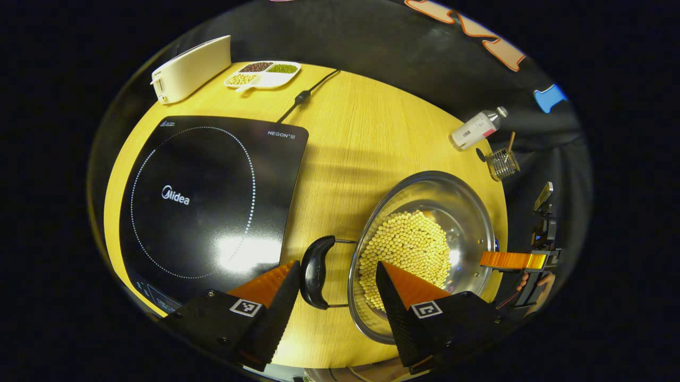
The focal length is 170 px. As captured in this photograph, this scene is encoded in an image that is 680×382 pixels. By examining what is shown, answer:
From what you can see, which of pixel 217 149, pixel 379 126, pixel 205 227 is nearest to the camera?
pixel 205 227

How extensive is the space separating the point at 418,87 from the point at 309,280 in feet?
1.779

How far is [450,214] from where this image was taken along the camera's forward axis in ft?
0.779

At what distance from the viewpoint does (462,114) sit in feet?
1.280

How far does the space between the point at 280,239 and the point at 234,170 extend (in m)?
0.097

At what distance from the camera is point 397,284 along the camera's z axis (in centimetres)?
10.0

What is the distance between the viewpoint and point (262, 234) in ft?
0.473

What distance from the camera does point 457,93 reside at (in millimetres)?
316

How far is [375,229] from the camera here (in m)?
0.215

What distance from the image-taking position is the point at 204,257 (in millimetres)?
118

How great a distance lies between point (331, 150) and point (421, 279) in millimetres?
212

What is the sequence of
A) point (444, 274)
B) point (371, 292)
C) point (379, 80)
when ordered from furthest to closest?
point (379, 80), point (444, 274), point (371, 292)

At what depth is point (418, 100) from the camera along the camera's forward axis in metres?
0.381

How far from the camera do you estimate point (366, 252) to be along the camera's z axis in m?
0.204

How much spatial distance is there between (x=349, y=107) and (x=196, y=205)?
11.94 inches

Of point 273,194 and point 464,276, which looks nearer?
point 273,194

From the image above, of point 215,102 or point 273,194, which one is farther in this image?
point 215,102

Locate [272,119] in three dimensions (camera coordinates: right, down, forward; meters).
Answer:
(-0.111, -0.138, 0.229)

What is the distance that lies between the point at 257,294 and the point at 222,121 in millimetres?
226

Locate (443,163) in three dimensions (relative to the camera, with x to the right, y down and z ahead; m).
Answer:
(0.216, -0.077, 0.307)

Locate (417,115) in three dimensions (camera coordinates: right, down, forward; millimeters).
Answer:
(187, -223, 345)

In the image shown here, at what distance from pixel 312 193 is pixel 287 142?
0.257 ft

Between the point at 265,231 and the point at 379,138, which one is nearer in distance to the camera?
the point at 265,231
